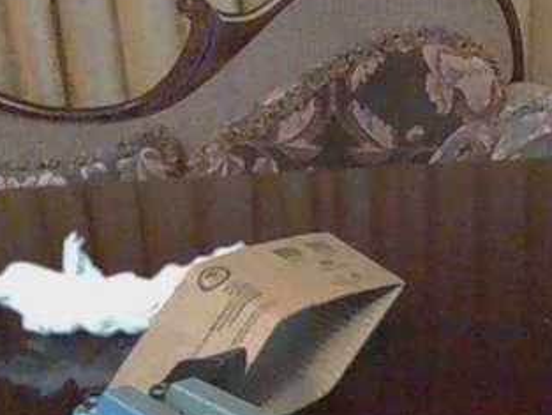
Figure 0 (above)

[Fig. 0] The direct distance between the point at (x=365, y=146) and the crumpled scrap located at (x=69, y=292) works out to 118cm.
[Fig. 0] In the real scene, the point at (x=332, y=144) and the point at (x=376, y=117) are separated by 11cm, point to point.
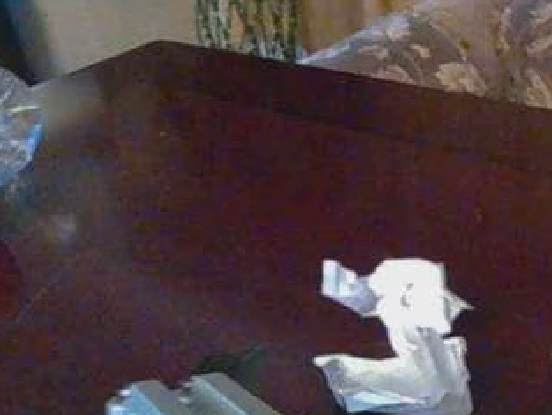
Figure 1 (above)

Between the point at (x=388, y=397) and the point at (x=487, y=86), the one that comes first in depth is the point at (x=388, y=397).
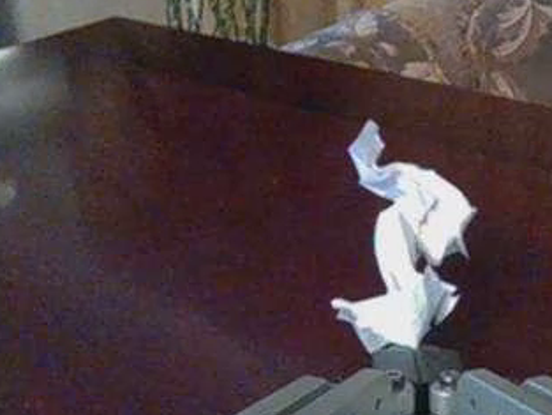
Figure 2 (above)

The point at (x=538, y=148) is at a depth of 34cm.
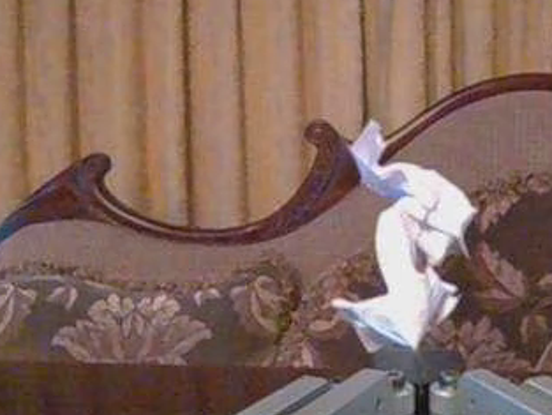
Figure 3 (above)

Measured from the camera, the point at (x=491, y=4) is 202cm away.
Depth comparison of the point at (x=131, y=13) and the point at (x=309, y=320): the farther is the point at (x=131, y=13).
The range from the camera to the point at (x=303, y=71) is 214cm.
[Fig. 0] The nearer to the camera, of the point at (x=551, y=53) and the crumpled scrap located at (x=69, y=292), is the crumpled scrap located at (x=69, y=292).
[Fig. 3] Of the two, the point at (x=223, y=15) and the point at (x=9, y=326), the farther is the point at (x=223, y=15).
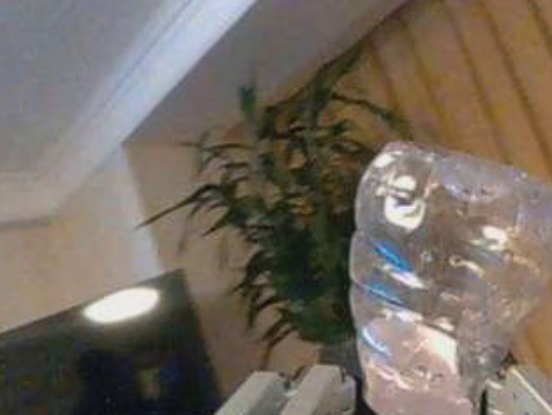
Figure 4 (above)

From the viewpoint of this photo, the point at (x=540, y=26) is 228cm away.
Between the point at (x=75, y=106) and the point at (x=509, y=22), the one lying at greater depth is the point at (x=75, y=106).
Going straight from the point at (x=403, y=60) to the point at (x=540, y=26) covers 63cm.
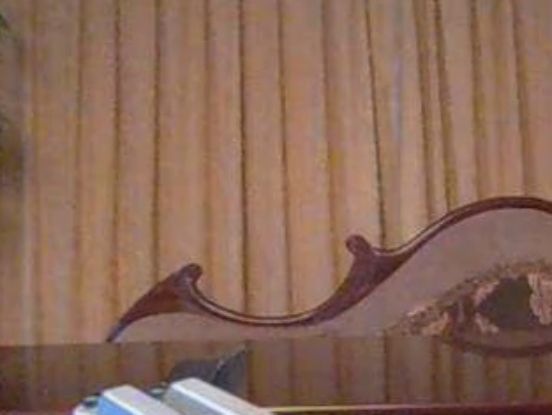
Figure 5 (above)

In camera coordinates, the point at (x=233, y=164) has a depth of 289cm.
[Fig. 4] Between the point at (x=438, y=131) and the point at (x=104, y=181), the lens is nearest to the point at (x=438, y=131).
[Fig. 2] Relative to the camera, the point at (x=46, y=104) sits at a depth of 46cm.
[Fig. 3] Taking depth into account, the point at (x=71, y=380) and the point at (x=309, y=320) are 95cm apart.
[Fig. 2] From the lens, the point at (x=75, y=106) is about 46cm away.
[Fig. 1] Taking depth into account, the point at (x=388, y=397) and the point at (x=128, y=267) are 15cm apart.
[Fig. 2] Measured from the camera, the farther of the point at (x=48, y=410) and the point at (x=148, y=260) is the point at (x=148, y=260).
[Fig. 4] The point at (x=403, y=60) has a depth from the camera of 277cm.
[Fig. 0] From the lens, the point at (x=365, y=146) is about 146cm away.
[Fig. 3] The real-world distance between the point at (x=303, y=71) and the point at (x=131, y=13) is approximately 57cm.
